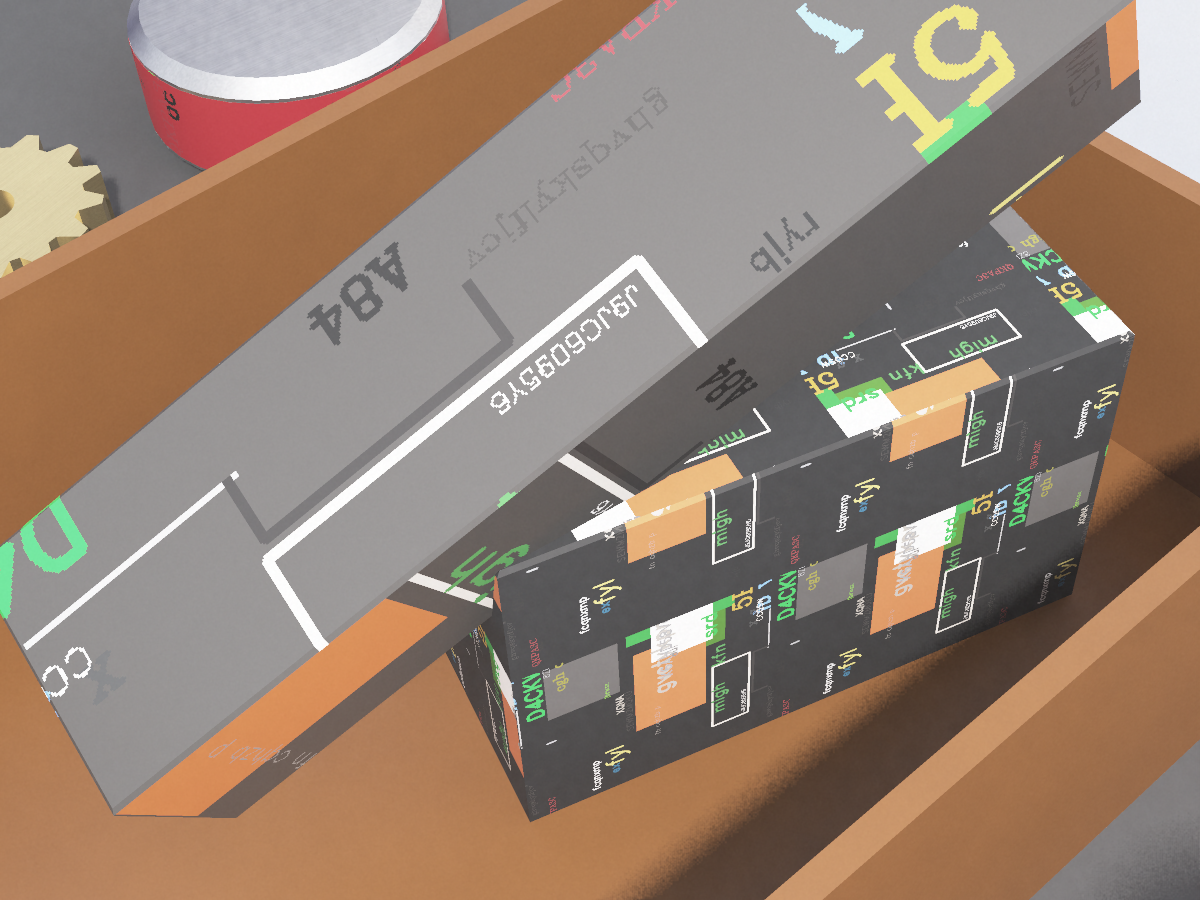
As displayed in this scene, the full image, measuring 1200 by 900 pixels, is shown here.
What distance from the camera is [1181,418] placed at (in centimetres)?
38.7

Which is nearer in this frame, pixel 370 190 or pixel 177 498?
pixel 177 498

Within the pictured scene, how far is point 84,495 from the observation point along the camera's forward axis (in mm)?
291

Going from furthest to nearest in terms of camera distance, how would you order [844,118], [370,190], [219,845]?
[370,190] → [219,845] → [844,118]

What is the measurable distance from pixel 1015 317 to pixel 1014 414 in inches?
0.70

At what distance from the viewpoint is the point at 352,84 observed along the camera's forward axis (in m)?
0.46

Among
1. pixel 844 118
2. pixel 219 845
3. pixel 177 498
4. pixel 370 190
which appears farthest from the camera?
pixel 370 190

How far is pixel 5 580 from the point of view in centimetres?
29.2

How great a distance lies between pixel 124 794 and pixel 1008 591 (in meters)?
0.18

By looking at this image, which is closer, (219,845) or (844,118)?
(844,118)

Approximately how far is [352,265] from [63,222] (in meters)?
0.19

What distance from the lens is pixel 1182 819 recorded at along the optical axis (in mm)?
346

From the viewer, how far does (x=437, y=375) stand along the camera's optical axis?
27.6 centimetres

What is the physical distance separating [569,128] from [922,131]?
5.4 centimetres

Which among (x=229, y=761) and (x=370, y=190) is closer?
(x=229, y=761)

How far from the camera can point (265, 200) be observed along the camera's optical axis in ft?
1.25

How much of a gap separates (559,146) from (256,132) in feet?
0.69

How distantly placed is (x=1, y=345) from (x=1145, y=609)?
21.9 cm

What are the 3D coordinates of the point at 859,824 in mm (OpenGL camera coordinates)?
(38, -54, -264)

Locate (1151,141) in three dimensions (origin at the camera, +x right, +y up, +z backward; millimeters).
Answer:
(248, 139, -817)

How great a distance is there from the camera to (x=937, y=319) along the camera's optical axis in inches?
12.86

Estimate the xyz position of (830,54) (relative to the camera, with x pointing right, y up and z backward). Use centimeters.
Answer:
(3.4, 5.8, -26.8)

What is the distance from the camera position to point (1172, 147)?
81.3cm
